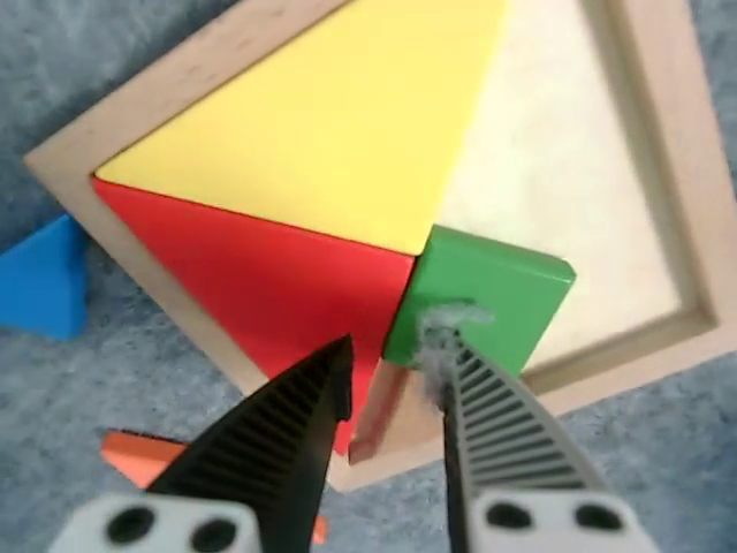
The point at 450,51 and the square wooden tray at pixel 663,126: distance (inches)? 1.7 in
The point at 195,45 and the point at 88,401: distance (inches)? 4.3 in
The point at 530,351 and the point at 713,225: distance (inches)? 1.9 in
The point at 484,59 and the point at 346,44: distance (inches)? 0.9 in
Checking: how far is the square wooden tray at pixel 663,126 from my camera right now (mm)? 99 mm
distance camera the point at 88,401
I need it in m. 0.150 m
